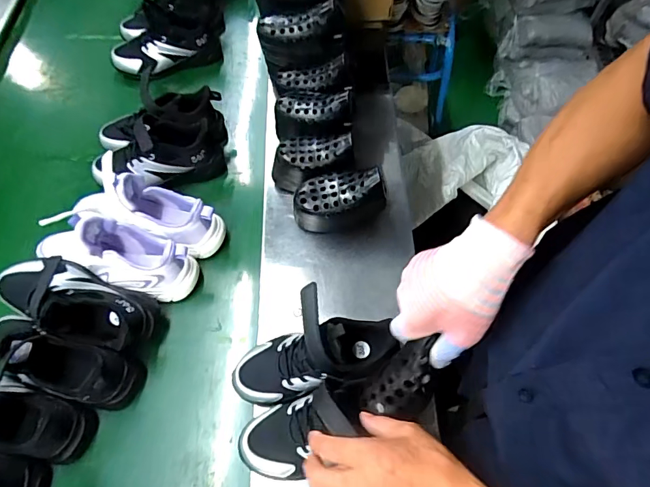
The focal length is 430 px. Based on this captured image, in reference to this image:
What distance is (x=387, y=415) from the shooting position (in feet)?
1.40

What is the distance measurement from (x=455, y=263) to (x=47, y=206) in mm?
712

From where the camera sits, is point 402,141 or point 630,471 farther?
point 402,141

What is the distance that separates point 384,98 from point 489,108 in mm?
1212

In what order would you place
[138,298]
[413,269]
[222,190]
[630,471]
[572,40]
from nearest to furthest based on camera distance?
[630,471] < [413,269] < [138,298] < [222,190] < [572,40]

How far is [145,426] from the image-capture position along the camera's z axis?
56.8 centimetres

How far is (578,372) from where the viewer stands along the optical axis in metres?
0.28

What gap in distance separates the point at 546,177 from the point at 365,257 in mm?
341

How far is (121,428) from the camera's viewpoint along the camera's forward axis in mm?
566

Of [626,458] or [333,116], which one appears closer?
[626,458]

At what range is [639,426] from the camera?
0.796ft

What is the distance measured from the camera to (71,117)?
0.85 metres

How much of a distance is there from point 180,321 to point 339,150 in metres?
0.35

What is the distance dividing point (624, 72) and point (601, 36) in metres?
1.59

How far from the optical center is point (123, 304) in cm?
57.4

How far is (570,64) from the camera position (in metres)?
1.55

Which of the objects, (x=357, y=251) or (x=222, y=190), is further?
(x=222, y=190)

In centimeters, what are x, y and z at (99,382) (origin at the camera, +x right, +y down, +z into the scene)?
(-26.5, 16.4, 50.6)

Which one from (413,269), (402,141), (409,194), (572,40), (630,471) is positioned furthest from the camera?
(572,40)

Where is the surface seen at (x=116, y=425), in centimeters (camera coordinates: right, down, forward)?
(-27.6, 24.1, 56.9)

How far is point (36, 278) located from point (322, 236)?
0.40m

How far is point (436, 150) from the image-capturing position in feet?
3.94

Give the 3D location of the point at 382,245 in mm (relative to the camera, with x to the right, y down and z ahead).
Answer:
(91, 4, 677)
